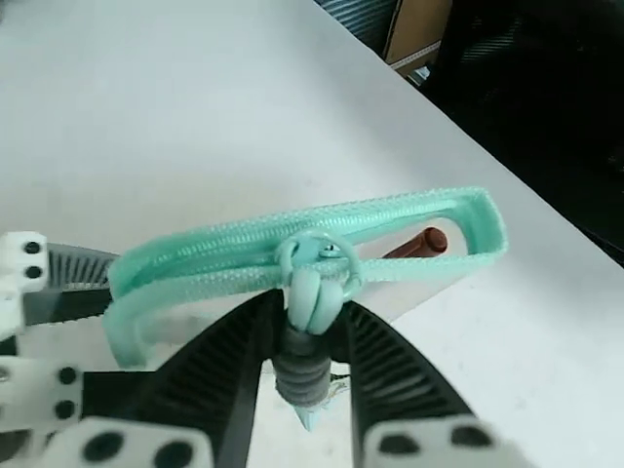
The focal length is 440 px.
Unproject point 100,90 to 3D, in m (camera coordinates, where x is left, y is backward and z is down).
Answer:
(0.199, -0.400, -0.131)

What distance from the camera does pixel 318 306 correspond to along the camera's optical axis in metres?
0.12

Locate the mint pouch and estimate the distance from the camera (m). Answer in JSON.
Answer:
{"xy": [390, 219], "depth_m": 0.136}

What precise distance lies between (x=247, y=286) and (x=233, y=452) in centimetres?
5.2

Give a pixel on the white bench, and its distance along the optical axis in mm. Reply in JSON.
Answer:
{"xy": [147, 116], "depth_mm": 398}

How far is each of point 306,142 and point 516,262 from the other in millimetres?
231

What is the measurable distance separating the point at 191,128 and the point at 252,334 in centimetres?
33.4

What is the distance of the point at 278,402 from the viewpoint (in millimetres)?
310

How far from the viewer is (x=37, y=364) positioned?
0.14 meters

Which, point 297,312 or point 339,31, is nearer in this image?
point 297,312

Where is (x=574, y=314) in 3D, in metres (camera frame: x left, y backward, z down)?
(-0.234, -0.407, 0.074)

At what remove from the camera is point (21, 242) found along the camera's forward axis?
15.9 cm

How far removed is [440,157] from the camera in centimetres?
45.9

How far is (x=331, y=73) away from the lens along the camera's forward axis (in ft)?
1.57

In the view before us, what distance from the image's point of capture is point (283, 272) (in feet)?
0.41

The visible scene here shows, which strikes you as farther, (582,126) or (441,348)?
(582,126)

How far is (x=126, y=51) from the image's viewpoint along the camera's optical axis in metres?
0.43

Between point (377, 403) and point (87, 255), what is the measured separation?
5.59 inches

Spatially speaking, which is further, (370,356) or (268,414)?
(268,414)
